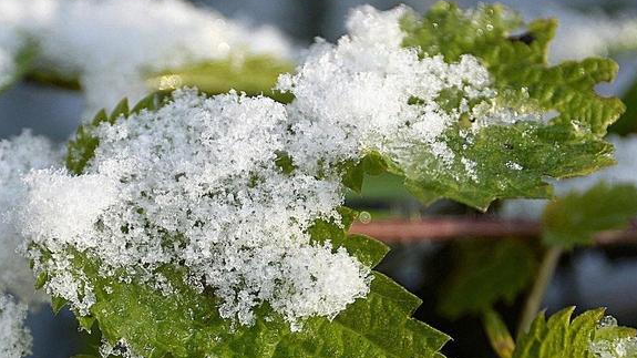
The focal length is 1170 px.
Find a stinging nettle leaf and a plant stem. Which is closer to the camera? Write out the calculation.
Stinging nettle leaf: pixel (281, 349), depth ≈ 10.5 cm
Plant stem: pixel (538, 287), depth ≈ 14.5 cm
Depths: 10.5 < 14.5
Closer: stinging nettle leaf
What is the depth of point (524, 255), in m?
0.146
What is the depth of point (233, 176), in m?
0.109
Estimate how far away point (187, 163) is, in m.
0.110
